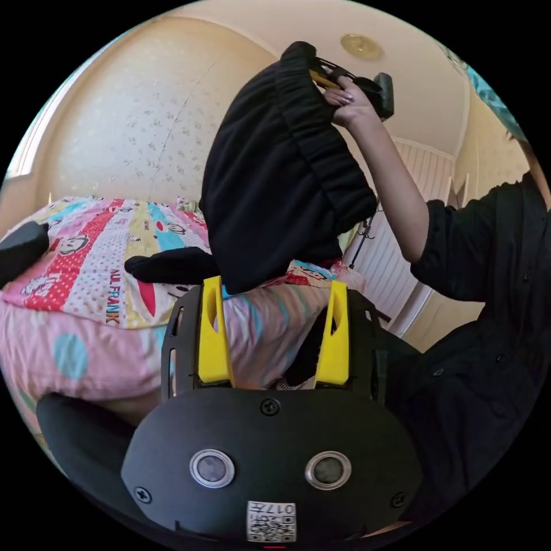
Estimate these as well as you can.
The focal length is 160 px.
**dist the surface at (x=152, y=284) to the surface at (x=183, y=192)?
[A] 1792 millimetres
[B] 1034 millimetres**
A

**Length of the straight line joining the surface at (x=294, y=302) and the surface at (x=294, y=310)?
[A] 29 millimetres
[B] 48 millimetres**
A

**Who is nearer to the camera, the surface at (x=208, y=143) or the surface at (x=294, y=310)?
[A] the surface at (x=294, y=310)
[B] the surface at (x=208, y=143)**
A

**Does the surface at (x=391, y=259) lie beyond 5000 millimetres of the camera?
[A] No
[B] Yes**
A

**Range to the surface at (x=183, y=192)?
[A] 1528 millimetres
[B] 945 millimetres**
A

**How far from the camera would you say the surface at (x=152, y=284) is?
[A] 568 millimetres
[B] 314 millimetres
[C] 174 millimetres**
B

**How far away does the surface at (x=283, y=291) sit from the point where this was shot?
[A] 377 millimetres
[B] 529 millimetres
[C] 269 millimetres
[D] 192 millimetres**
B

